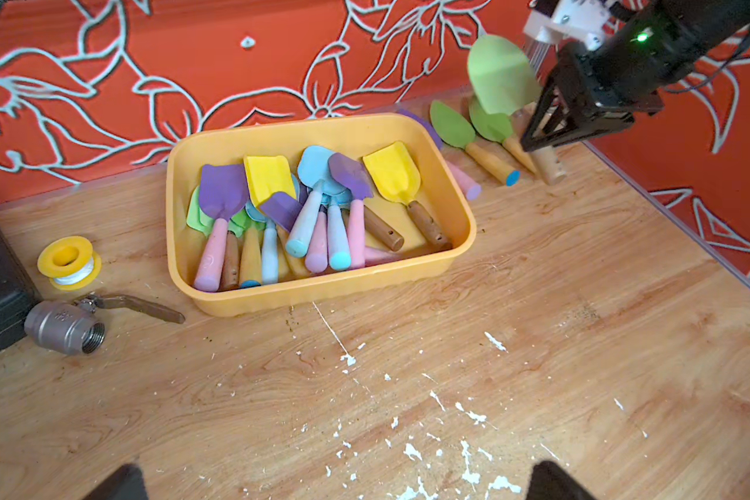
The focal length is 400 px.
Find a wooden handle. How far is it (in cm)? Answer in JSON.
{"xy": [380, 229], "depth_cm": 51.3}
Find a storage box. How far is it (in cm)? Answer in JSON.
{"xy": [353, 136], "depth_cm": 57.1}
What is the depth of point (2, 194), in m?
0.537
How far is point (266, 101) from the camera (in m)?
0.627
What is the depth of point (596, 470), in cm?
39.4
